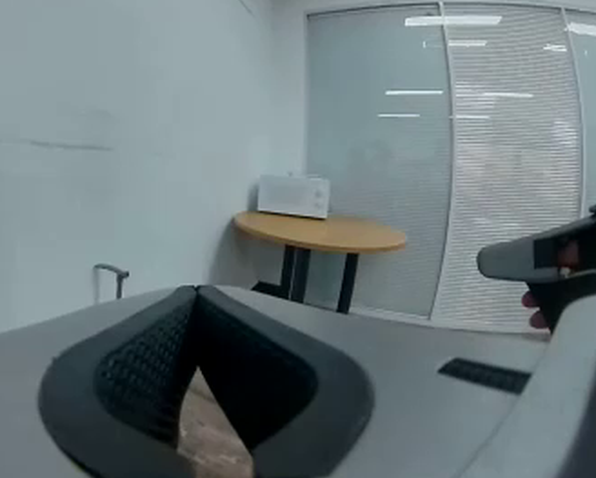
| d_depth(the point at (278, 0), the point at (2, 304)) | 56in. |
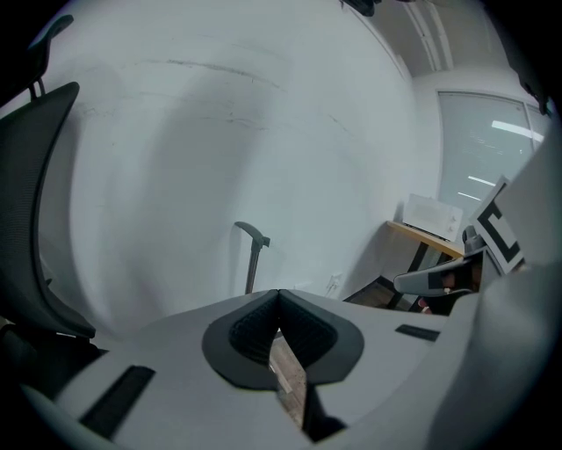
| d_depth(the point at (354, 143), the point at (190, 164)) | 8in. |
